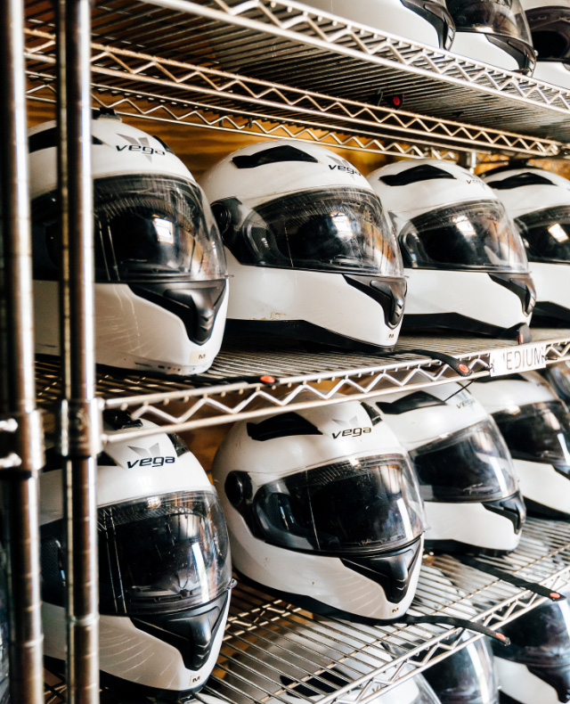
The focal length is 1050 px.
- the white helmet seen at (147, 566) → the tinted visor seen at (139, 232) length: 13.1 in
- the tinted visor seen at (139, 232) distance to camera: 40.6 in
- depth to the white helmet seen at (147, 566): 41.4 in
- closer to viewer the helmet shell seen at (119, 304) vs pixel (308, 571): The helmet shell seen at (119, 304)
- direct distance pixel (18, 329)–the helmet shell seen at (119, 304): 8.3 in
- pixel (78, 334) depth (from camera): 34.0 in
